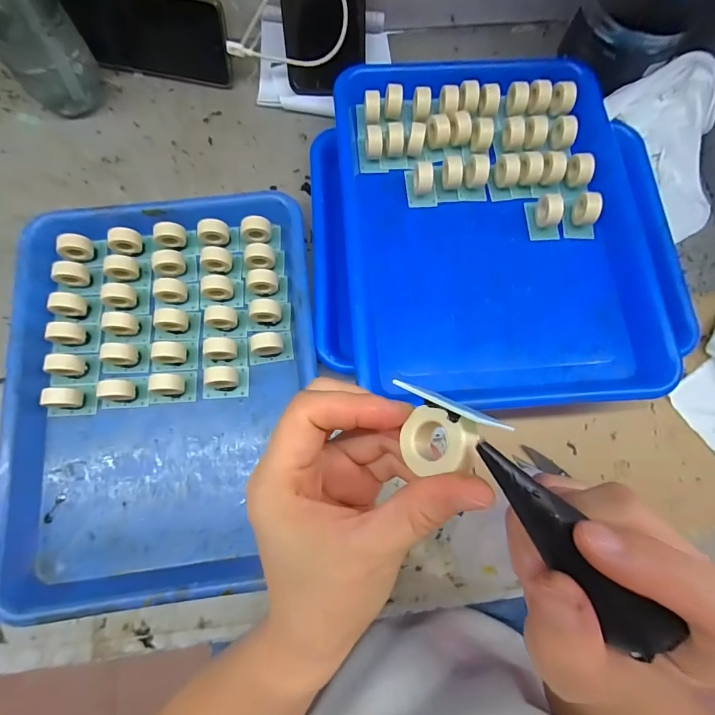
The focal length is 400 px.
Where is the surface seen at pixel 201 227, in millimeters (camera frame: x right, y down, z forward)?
(-141, -118, 364)

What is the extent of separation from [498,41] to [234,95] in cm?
31.2

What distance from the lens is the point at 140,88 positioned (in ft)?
1.417

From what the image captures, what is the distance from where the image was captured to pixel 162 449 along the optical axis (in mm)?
336

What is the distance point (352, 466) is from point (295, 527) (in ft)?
0.133

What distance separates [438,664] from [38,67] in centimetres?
60.2

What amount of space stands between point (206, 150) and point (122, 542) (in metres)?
0.376

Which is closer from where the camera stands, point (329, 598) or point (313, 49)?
point (329, 598)

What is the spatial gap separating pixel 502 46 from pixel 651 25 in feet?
0.490

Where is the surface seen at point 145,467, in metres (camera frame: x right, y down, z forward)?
(-0.176, 0.091, 0.331)

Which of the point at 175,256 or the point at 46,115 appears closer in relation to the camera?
the point at 175,256

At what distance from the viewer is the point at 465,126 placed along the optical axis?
1.183 ft

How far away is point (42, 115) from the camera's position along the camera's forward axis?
41.6cm

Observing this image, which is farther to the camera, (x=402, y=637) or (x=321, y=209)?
(x=321, y=209)

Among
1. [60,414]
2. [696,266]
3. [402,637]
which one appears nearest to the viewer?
[402,637]

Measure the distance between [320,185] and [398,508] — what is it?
322mm

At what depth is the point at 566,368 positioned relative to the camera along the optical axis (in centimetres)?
33.1

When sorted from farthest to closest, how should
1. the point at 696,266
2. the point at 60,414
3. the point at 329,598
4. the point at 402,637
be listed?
the point at 696,266 > the point at 60,414 > the point at 402,637 > the point at 329,598

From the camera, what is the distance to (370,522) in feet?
0.477

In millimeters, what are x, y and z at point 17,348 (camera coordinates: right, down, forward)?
(-277, -7, 326)

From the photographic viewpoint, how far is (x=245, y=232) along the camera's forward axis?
369mm

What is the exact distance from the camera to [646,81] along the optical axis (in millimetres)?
431

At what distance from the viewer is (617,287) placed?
0.343 meters
